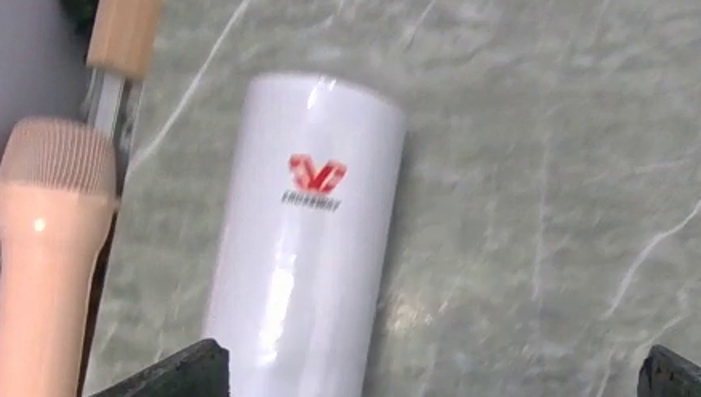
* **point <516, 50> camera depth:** 32.3 cm.
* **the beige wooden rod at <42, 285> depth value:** 30.9 cm.
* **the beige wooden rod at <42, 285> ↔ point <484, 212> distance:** 19.0 cm.
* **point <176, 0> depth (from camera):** 34.8 cm.
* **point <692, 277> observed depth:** 29.2 cm.
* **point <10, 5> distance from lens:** 32.7 cm.
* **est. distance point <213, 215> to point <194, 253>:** 1.9 cm.
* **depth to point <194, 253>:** 32.3 cm.
